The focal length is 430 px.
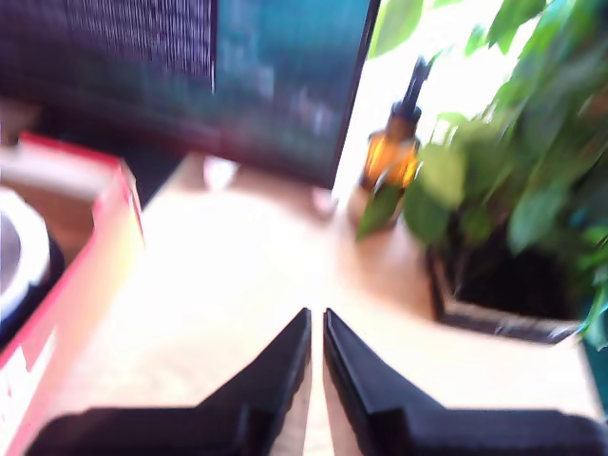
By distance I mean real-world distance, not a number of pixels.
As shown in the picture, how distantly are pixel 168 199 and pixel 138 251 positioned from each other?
90 millimetres

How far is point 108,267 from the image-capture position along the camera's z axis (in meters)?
0.360

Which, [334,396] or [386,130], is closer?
[334,396]

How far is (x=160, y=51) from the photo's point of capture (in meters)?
0.313

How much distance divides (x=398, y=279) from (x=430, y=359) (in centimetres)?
8.9

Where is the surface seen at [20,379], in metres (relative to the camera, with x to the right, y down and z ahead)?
(-0.182, 0.096, 0.272)

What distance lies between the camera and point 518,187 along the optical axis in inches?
11.81

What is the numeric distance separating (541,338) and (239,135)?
1.078ft

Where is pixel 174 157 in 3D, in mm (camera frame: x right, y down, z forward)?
(-169, -88, 540)

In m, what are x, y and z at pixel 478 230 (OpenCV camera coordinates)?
(0.140, 0.002, 0.361)

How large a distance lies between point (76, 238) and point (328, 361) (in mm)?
386

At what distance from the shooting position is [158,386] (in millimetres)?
345

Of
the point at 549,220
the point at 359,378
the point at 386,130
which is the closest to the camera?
the point at 359,378

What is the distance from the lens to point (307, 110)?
1.030 ft

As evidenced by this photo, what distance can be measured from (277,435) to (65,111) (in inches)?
15.37

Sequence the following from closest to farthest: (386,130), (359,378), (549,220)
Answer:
(359,378) → (549,220) → (386,130)

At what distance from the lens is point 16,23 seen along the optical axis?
1.075ft

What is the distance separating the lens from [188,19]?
0.953 ft

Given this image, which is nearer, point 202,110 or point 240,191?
point 202,110

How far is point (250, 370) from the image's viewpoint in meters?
0.092

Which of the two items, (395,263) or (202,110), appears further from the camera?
(395,263)

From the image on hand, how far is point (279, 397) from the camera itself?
81 millimetres

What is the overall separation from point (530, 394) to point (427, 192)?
0.687ft
